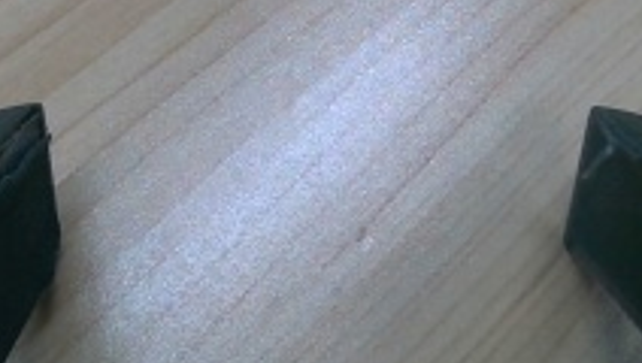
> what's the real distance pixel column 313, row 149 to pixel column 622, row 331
Roughly 5.5 cm in a straight line.
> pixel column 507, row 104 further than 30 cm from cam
No.
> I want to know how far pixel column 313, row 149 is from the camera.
I'd estimate 11.1 cm.
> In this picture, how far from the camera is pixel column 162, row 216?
I'd say 10.4 cm.
